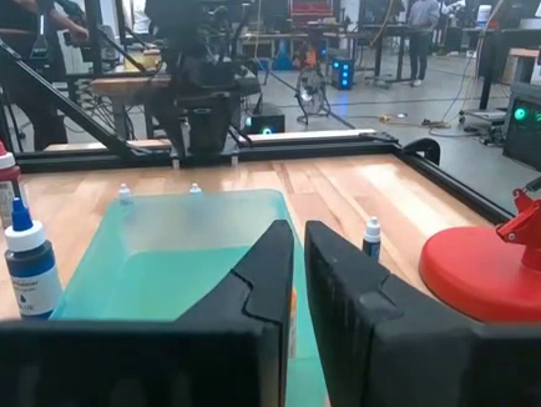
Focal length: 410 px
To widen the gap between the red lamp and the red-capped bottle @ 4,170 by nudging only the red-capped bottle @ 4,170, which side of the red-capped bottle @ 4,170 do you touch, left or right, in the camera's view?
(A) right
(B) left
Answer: (A)
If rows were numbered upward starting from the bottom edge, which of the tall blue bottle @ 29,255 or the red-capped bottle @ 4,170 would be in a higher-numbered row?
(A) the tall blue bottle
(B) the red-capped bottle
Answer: (B)
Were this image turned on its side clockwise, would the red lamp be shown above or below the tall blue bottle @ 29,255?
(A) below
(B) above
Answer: (A)
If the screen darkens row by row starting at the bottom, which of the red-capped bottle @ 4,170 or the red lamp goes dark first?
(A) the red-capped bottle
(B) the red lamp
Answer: (B)
